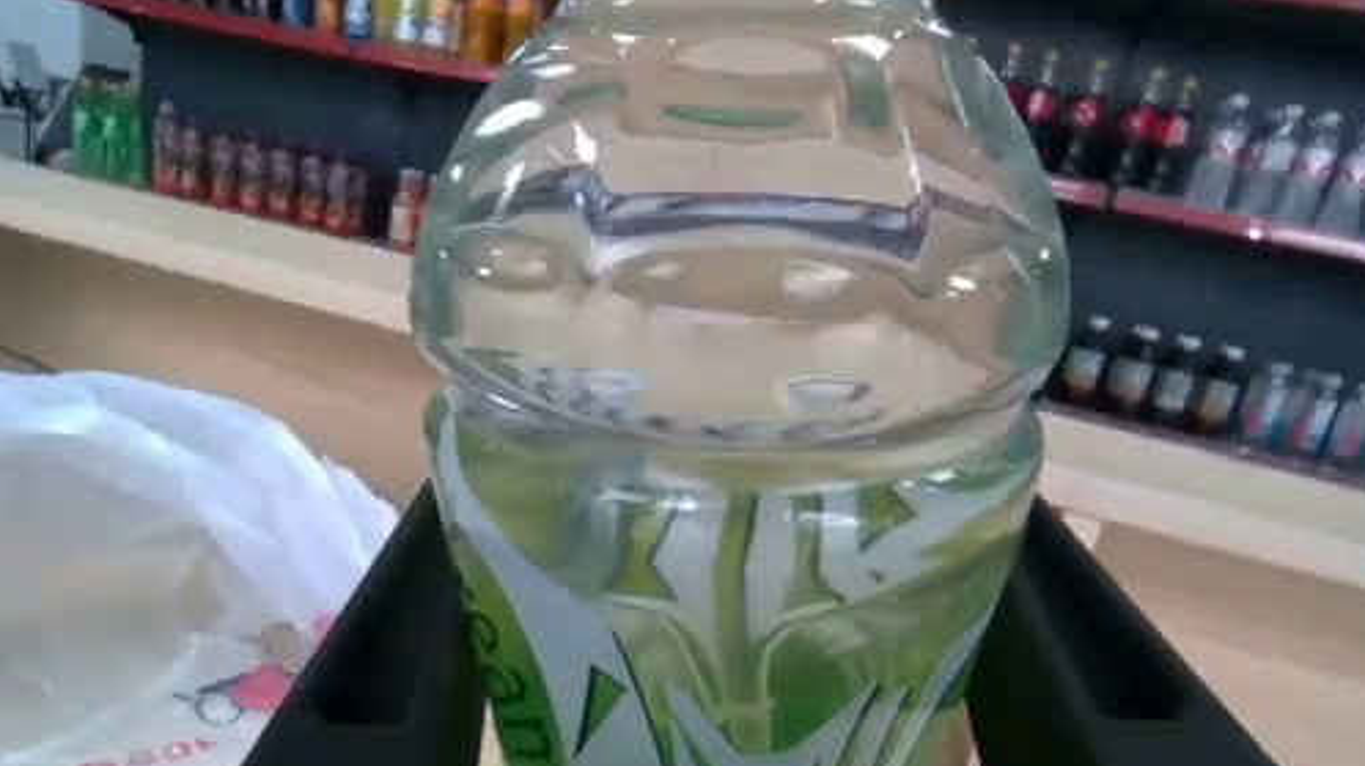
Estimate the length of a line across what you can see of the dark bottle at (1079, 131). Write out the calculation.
Real size ≈ 18.7 cm
Edge pixels: (1074, 173), (1088, 75)
Size in pixels = √((1088 - 1074)² + (173 - 75)²) = 99 px
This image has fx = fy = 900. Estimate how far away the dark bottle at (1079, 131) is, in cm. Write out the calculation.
Depth = focal length · real size / size in pixels = 900 · 18.7 / 99 = 170.0 cm
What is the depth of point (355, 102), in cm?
208.1
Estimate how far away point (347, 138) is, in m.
2.115
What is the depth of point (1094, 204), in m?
1.703
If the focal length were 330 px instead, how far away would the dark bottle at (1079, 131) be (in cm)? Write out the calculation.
Depth = focal length · real size / size in pixels = 330 · 18.7 / 99 = 62.3 cm
